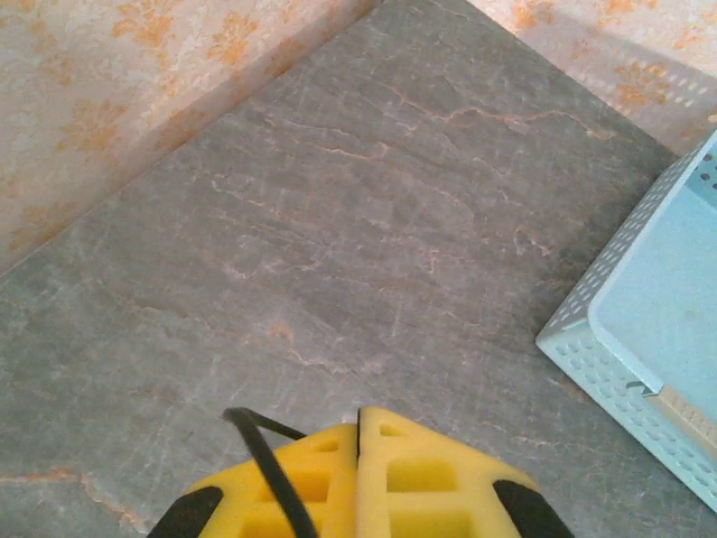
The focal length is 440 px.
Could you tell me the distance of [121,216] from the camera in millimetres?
342

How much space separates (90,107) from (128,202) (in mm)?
73

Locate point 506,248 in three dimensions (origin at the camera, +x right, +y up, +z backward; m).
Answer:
(0.137, 0.019, -0.393)

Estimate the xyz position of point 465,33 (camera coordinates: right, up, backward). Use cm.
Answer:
(12.6, 26.5, -49.0)

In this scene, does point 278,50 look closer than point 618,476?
No

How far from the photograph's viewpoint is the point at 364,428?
0.257 feet

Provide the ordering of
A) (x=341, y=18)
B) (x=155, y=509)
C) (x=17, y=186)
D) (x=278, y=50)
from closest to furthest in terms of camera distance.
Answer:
(x=155, y=509), (x=17, y=186), (x=278, y=50), (x=341, y=18)

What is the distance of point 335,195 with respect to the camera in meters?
0.382

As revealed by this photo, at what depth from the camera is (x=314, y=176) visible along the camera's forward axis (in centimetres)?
38.6

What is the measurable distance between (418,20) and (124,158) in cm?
34.0

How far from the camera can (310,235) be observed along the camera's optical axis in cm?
36.4

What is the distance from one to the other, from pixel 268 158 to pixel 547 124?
0.959 feet

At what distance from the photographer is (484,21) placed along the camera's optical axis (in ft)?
1.648

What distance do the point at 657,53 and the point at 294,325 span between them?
17.20 inches

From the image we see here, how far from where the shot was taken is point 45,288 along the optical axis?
31.3 cm

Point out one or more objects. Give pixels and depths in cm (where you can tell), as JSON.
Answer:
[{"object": "blue basket", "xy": [661, 324], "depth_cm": 38.7}, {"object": "black cable", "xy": [269, 454]}]

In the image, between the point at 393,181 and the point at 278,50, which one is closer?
the point at 393,181

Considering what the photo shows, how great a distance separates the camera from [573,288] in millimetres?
389
